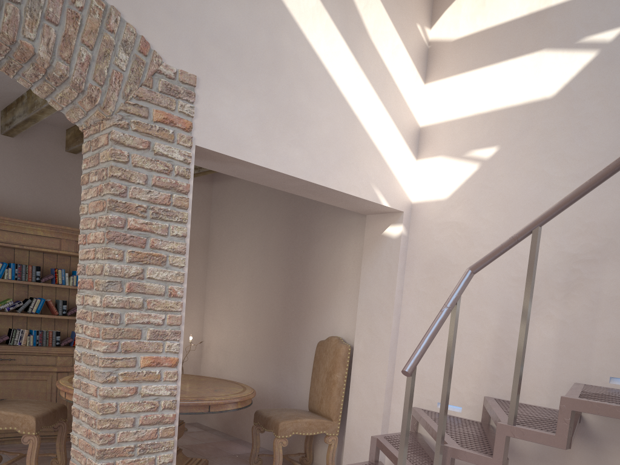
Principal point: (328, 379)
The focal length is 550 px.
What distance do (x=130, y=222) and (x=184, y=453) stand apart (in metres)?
2.86

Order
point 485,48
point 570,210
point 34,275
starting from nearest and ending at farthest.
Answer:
point 570,210 → point 485,48 → point 34,275

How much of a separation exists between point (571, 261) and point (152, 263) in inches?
97.1

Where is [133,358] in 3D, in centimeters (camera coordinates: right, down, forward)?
(-102, -11, 286)

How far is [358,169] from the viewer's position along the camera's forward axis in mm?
3786

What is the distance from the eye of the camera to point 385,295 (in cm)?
432

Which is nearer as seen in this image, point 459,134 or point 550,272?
point 550,272

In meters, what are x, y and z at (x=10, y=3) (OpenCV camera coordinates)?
(-1.32, -1.56, 2.27)

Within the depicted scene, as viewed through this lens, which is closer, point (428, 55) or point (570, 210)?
point (570, 210)

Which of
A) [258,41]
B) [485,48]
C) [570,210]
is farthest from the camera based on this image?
[485,48]

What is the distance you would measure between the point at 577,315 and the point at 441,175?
1.48m

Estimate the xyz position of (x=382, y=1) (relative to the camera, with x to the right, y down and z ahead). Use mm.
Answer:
(364, -2558, 3717)

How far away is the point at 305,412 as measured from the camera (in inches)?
188

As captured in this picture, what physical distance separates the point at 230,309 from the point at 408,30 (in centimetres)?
318

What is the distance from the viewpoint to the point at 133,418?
2.90m

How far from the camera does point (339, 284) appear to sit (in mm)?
4812

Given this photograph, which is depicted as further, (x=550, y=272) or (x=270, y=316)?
(x=270, y=316)

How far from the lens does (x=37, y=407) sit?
400 cm

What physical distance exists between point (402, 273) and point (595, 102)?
5.42 ft

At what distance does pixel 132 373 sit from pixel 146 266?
1.84 feet

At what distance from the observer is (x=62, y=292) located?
17.3 feet

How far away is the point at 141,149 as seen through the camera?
8.96 ft

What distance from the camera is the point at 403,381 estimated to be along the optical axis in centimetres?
431
